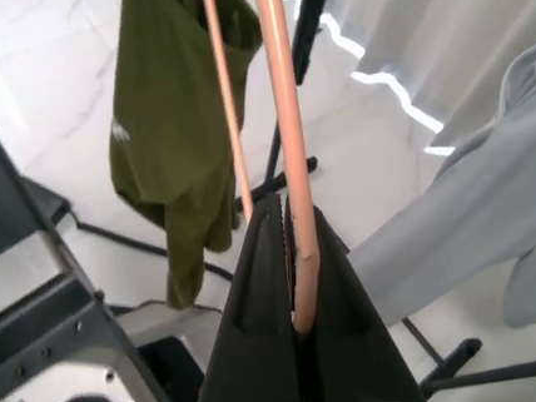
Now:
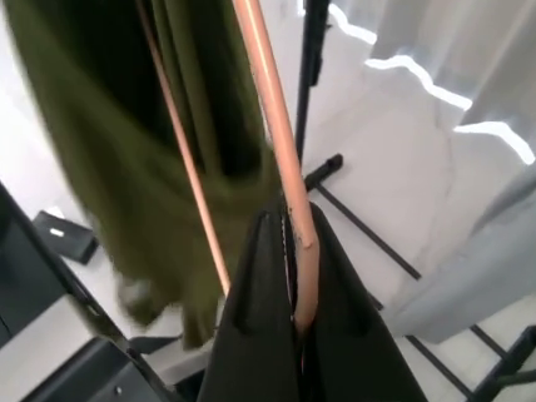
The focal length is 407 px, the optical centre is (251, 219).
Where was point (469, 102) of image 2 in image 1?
[440, 125]
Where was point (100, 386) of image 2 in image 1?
[62, 320]
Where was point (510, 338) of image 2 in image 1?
[448, 348]
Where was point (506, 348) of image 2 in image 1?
[443, 356]
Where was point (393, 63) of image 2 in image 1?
[377, 79]
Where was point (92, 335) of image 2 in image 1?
[60, 271]
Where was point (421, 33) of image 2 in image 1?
[406, 54]
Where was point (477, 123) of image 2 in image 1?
[446, 146]
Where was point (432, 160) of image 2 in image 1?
[400, 175]
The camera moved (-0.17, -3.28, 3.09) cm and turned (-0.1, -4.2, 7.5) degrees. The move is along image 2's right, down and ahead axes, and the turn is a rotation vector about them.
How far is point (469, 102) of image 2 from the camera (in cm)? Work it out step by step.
Same point in image 1: (440, 125)
Lens distortion: small
With the camera's turn undone = (440, 125) rotated by (0.1, 4.2, -7.5) degrees = (463, 94)
Disparity in y = 94 − 102 = -8 px, too small to triangulate
Depth by eye ≈ 133.7 cm
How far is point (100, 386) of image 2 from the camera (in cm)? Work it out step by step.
Same point in image 1: (62, 320)
Lens distortion: small
With the camera's turn undone = (62, 320) rotated by (0.1, 4.2, -7.5) degrees = (111, 337)
Disparity in y = 337 − 386 = -49 px
Pixels from centre = 337 − 219 = 118 px
Depth = (focal length × move down − pixels from centre × move ahead) ÷ disparity = (407 × (-3.28) − 118 × 3.09) ÷ (-49) = (-1334.96 − 364.62) ÷ (-49) = -1699.58 ÷ (-49) = 34.7 cm
